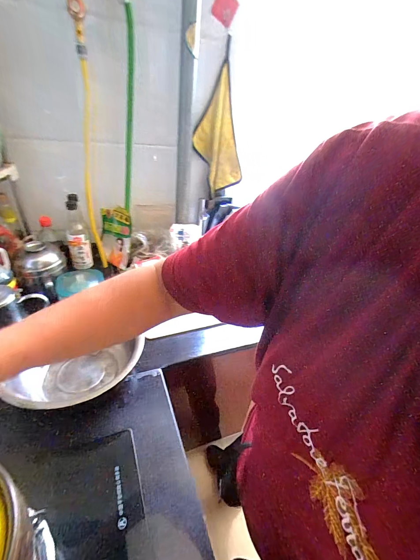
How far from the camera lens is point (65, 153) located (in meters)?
1.243

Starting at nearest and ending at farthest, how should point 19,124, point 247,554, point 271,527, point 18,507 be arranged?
point 18,507 < point 271,527 < point 247,554 < point 19,124

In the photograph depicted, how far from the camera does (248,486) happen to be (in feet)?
1.246

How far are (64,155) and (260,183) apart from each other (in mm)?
914

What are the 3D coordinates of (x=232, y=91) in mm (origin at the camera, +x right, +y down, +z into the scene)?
(71, -591, 850)

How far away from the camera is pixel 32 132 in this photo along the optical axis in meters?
1.320

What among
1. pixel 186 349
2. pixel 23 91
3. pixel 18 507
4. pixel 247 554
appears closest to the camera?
pixel 18 507

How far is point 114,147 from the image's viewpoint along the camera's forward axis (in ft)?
2.907

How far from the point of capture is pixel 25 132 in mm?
1341

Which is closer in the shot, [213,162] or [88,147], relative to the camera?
[88,147]

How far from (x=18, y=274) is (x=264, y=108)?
35.78 inches

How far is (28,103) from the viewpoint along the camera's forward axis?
45.92 inches

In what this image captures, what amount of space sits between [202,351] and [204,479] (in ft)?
2.806

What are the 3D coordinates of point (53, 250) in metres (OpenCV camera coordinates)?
(-0.470, -0.089, 0.811)

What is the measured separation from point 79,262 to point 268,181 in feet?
2.530

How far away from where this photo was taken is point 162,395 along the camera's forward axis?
61.5 cm

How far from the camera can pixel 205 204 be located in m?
1.053

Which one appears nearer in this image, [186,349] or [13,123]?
[186,349]

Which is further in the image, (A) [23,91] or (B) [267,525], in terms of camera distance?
(A) [23,91]

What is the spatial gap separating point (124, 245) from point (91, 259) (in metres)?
0.120

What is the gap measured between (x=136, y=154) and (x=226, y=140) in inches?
12.80

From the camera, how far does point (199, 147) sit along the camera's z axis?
3.178 feet

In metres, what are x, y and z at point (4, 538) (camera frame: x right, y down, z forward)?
(-0.208, 0.261, 0.274)
